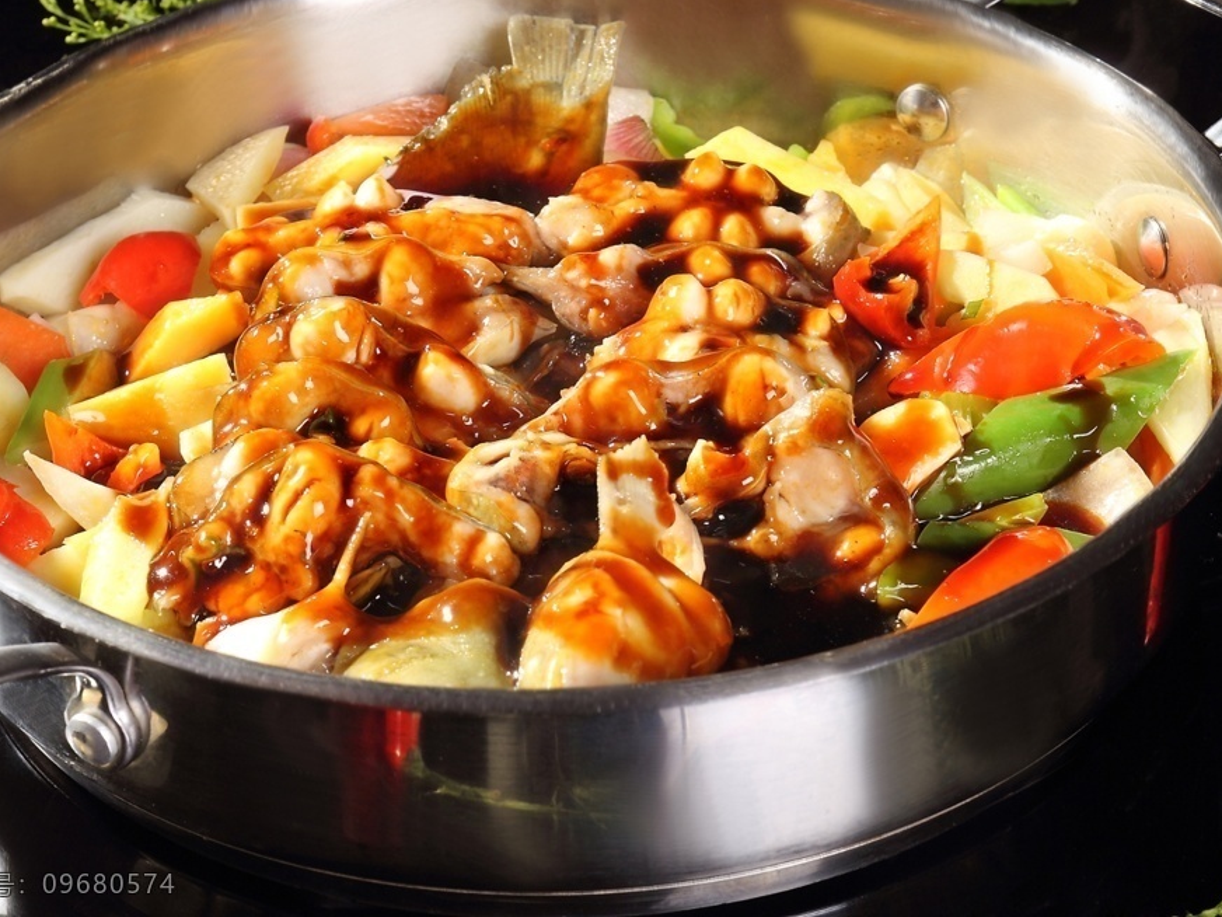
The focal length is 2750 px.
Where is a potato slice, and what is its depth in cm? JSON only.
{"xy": [793, 171], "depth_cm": 64.8}
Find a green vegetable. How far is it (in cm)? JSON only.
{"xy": [1047, 436], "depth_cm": 54.7}
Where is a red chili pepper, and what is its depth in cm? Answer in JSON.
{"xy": [1030, 352], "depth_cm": 56.5}
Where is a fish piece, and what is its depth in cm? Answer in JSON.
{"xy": [316, 534], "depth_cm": 50.3}
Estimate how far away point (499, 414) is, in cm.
55.5
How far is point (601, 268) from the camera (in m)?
0.590
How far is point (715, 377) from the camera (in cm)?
54.6
